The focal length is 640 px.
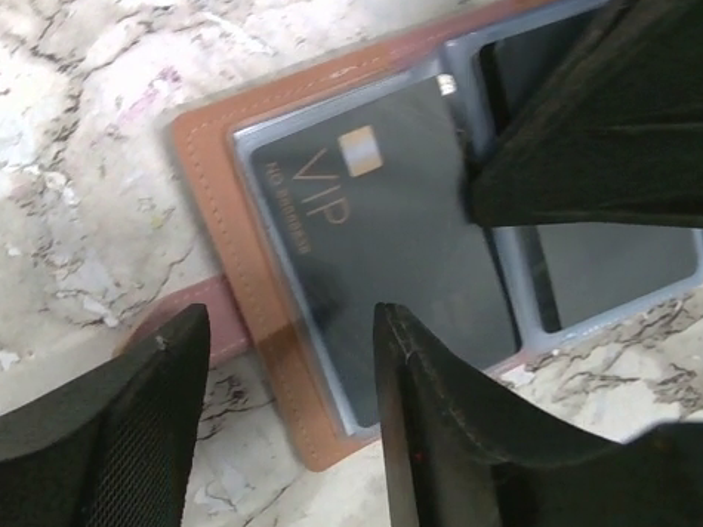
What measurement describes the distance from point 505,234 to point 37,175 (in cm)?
12.1

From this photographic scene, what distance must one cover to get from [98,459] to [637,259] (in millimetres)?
171

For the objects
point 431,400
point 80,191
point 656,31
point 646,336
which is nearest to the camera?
point 431,400

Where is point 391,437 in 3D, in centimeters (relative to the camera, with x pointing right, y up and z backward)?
(0.7, -3.2, -11.9)

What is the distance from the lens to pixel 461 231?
177 mm

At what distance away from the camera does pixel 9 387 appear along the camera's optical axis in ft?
0.50

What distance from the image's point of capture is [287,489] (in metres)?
0.18

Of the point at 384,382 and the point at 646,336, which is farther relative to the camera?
the point at 646,336

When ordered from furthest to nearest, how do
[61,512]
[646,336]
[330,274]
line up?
[646,336] > [330,274] > [61,512]

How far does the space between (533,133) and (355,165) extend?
0.04m

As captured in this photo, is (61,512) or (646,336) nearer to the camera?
(61,512)

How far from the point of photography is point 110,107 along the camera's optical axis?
147 mm

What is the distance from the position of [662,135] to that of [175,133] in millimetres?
111

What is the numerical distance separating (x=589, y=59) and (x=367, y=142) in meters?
0.06

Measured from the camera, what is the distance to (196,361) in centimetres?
12.7

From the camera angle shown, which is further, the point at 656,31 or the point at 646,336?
the point at 646,336

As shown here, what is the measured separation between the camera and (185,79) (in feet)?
0.50

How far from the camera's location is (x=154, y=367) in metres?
0.10

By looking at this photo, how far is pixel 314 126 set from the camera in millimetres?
160

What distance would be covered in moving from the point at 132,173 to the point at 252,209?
30 mm

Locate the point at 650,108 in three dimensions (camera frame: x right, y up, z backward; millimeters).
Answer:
(64, 33, -139)

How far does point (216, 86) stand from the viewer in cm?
15.5

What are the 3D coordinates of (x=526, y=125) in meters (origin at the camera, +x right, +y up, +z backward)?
(0.041, 0.033, -0.153)
